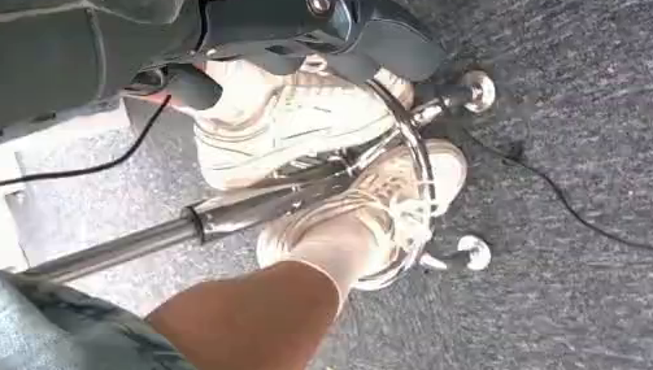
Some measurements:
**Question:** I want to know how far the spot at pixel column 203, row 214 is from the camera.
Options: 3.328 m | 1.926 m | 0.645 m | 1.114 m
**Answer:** 0.645 m

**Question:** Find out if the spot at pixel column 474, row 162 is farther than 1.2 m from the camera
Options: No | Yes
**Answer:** No

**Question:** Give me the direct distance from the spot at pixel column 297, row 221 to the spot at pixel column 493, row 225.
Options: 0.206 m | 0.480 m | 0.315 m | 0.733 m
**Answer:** 0.315 m

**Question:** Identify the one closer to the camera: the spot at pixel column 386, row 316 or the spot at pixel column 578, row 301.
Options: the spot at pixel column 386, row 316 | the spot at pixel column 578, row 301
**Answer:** the spot at pixel column 578, row 301

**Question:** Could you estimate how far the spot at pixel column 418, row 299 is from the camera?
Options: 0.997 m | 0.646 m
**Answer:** 0.997 m

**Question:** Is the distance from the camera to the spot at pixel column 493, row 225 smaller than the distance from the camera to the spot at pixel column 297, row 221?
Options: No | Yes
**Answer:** No

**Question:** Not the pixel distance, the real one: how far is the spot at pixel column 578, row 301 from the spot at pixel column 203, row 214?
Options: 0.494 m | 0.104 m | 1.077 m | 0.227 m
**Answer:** 0.494 m

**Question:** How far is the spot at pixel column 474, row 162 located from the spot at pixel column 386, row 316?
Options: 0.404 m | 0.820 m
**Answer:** 0.404 m

